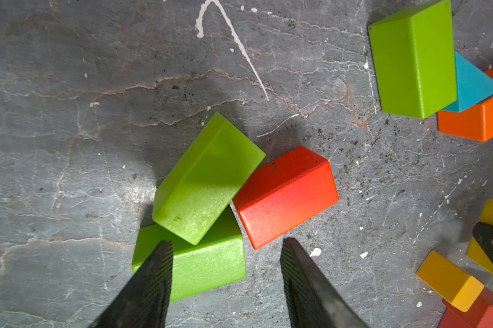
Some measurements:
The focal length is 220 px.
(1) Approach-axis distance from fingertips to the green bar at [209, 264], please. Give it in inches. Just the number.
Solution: 0.6
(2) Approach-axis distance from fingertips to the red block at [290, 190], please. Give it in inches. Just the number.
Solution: 1.4
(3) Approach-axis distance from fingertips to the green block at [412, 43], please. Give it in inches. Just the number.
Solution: 2.8
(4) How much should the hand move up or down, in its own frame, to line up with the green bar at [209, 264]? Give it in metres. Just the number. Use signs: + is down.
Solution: 0.029
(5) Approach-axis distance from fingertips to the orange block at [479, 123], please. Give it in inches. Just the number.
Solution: 3.1
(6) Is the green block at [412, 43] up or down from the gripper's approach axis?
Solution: up
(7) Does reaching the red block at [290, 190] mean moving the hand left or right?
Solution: right
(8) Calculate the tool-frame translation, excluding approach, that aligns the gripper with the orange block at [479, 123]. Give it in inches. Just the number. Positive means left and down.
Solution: [-7.0, -0.9]
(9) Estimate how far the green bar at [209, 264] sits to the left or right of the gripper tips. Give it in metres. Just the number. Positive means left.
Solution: 0.010
